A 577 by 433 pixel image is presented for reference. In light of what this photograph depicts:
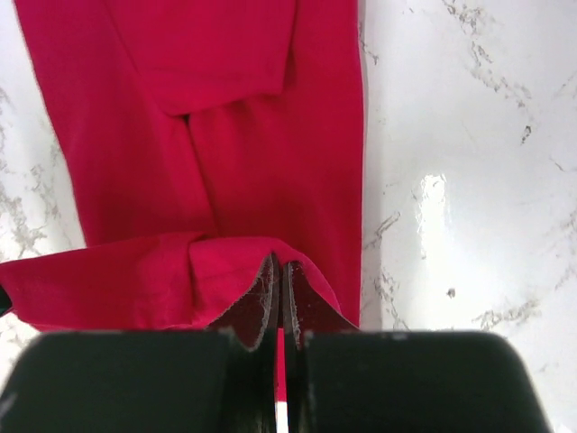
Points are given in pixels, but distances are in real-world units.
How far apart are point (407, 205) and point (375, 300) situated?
65 millimetres

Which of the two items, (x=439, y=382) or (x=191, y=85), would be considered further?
(x=191, y=85)

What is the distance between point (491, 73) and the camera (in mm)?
175

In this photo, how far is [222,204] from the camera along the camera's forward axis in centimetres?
22.0

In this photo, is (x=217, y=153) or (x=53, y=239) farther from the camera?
(x=53, y=239)

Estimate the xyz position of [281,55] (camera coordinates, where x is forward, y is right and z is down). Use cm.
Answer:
(18.6, -0.3, -8.6)

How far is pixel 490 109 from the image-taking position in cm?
17.9

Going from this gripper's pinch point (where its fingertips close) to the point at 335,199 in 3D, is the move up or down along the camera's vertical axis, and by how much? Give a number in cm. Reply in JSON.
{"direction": "up", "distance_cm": 3.1}

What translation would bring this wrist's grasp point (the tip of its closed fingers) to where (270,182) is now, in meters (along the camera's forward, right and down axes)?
(0.059, -0.008, -0.041)

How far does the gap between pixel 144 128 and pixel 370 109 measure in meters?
0.136

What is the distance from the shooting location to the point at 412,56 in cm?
18.2

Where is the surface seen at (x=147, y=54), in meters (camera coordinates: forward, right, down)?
(0.205, -0.082, -0.096)

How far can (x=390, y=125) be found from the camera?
194 millimetres

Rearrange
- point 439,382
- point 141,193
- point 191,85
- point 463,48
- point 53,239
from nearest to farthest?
point 439,382 → point 463,48 → point 191,85 → point 141,193 → point 53,239

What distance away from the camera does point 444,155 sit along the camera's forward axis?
191 mm

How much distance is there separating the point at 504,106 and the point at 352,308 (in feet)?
0.457

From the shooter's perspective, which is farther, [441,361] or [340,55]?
[340,55]

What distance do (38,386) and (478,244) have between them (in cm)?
21.2

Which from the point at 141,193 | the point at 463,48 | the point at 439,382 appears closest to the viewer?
the point at 439,382

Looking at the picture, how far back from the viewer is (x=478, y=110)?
181 millimetres

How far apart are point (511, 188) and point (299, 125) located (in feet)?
0.390

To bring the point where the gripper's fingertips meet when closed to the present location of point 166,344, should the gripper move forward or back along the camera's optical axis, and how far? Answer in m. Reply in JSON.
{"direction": "back", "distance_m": 0.116}

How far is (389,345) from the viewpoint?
33mm

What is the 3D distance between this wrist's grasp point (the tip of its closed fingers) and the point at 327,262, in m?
0.066

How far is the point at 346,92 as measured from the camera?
0.617 ft

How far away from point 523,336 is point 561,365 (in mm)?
27

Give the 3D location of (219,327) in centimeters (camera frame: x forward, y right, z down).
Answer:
(7.8, -1.5, 2.4)
